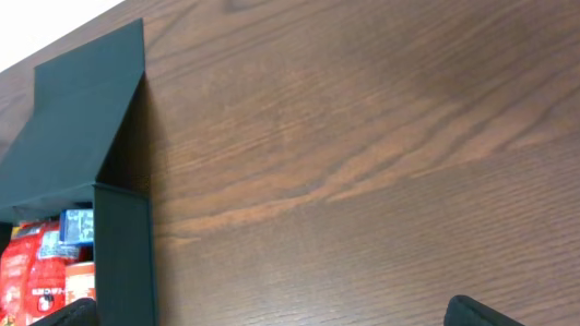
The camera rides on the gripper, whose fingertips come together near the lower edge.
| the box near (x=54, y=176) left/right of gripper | left |
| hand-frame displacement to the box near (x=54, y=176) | left: 22.9 cm, down: 6.6 cm and forward: 27.5 cm |
